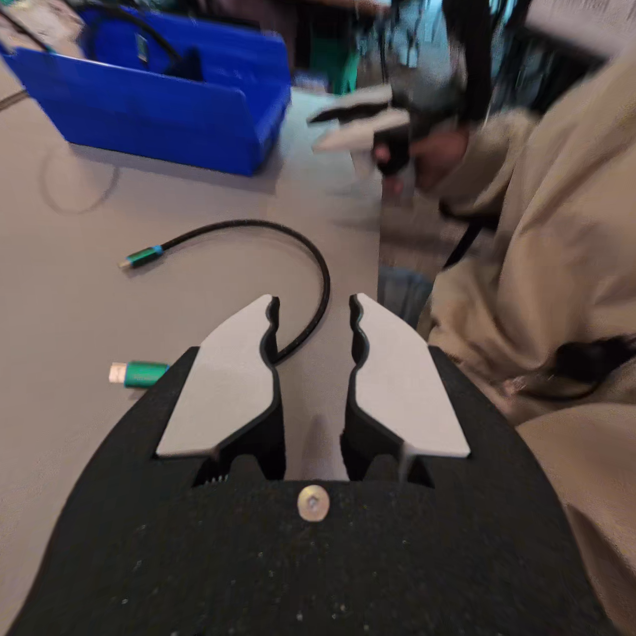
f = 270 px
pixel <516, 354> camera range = 9.9 inches
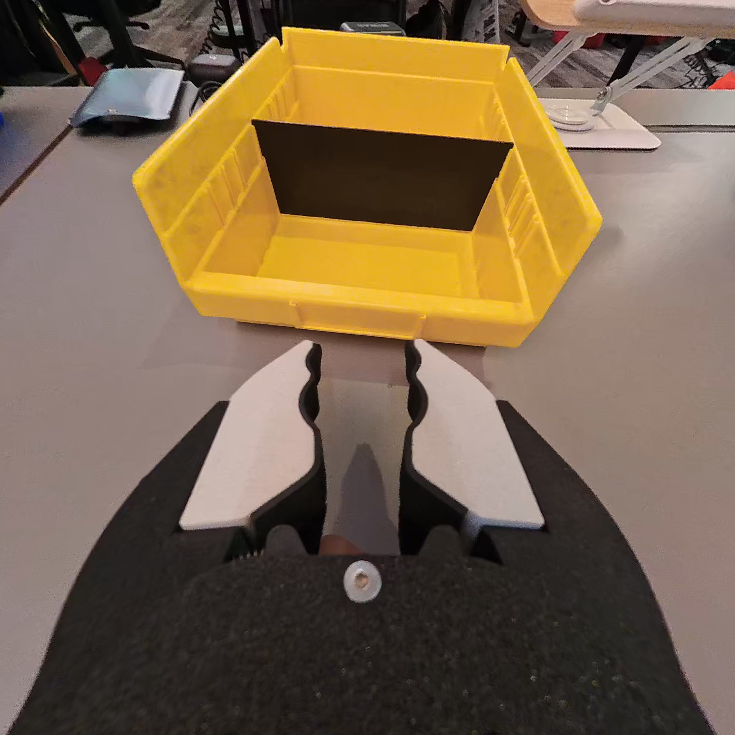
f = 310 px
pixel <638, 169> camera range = 15.1 inches
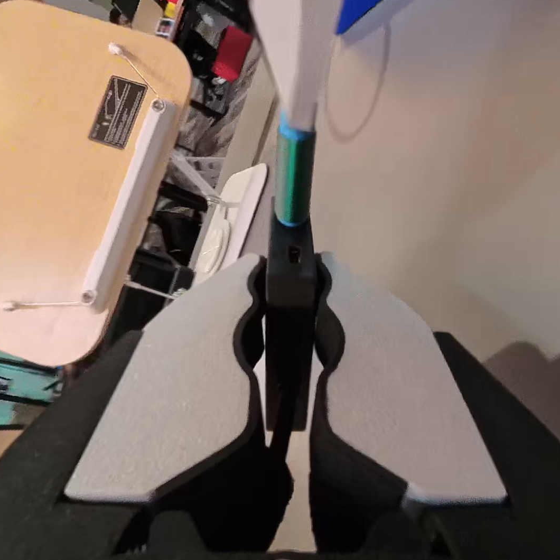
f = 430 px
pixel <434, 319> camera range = 7.9 inches
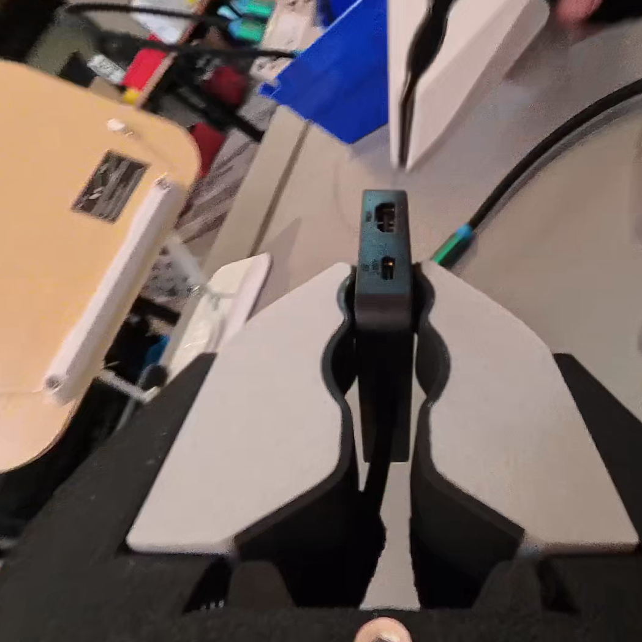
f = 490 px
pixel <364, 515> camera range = 4.6 inches
